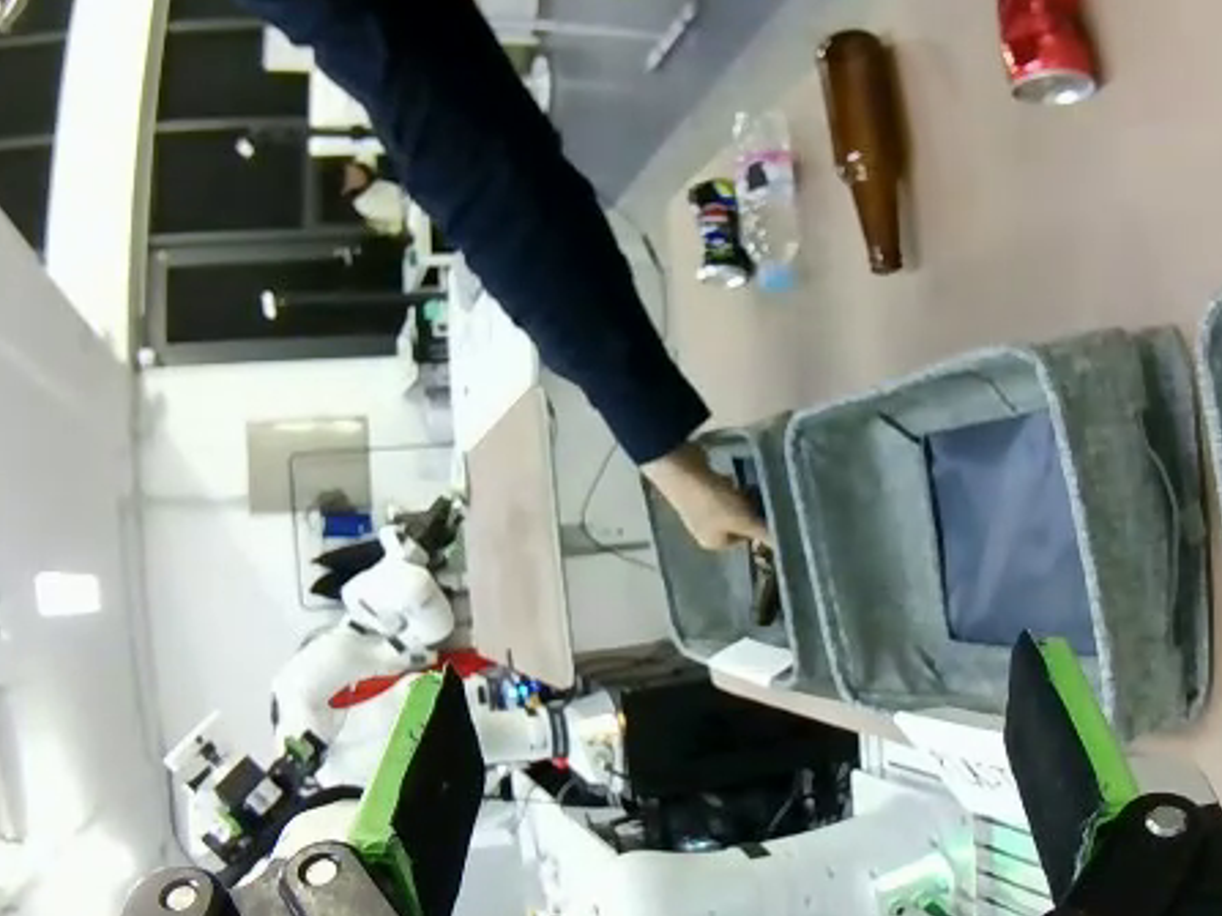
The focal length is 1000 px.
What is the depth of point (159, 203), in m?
5.11
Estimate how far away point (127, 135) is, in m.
4.62
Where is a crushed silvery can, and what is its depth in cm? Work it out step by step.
Location: (712, 233)
Edge pixels: (713, 178), (728, 286)
Span in the image = sqrt((728 - 713)**2 + (286 - 178)**2) = 109 px
Physical span ~ 11.4 cm
Depth = focal length * physical span / span in the image = 1000 * 11.4 / 109 = 104.6 cm
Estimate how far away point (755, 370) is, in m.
1.02
